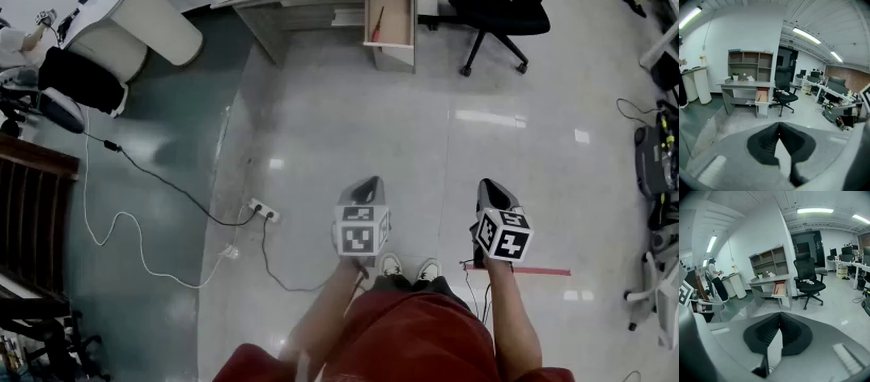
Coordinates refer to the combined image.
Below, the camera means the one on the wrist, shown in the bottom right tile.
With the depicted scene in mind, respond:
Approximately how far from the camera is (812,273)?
1229 mm

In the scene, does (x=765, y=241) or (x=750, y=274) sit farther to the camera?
(x=750, y=274)

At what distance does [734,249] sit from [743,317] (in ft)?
7.094

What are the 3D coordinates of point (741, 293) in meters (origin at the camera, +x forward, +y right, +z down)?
(1.672, -1.053, 0.209)

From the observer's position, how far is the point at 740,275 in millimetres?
1922

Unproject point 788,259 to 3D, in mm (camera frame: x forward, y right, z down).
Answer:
(1128, 297, -591)

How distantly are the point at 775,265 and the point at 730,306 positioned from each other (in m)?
1.589

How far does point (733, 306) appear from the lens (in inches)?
51.21

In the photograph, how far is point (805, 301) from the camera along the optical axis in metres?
1.300

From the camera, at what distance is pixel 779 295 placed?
2.822 feet

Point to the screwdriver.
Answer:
[777,289]

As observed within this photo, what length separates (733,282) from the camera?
1.528 metres

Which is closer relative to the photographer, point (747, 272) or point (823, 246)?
point (747, 272)

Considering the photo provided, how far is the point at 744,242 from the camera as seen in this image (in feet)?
4.412

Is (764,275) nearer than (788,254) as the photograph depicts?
No

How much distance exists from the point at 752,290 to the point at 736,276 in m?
0.731

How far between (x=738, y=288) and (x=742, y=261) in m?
0.860

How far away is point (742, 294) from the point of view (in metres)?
1.707
